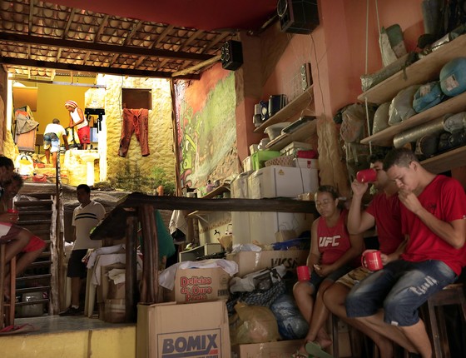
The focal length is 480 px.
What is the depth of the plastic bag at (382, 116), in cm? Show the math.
Edge pixels: (390, 102), (372, 134)
Real size ~ 32.7 cm
Apparent size = sqrt((390 - 372)**2 + (134 - 102)**2) = 37 px
Depth = focal length * real size / apparent size = 480 * 32.7 / 37 = 424.2 cm
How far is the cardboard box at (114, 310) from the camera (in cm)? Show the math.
Edge pixels: (114, 298), (114, 323)
Real size ~ 19.4 cm
Apparent size = 323 - 298 = 25 px
Depth = focal length * real size / apparent size = 480 * 19.4 / 25 = 372.5 cm
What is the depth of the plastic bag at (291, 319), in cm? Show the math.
Edge pixels: (279, 296), (302, 338)
Real size ~ 36.4 cm
Apparent size = sqrt((302 - 279)**2 + (338 - 296)**2) = 48 px
Depth = focal length * real size / apparent size = 480 * 36.4 / 48 = 364.0 cm
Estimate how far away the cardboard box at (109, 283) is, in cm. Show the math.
Edge pixels: (104, 266), (104, 302)
Real size ~ 33.0 cm
Apparent size = 302 - 266 = 36 px
Depth = focal length * real size / apparent size = 480 * 33.0 / 36 = 440.0 cm
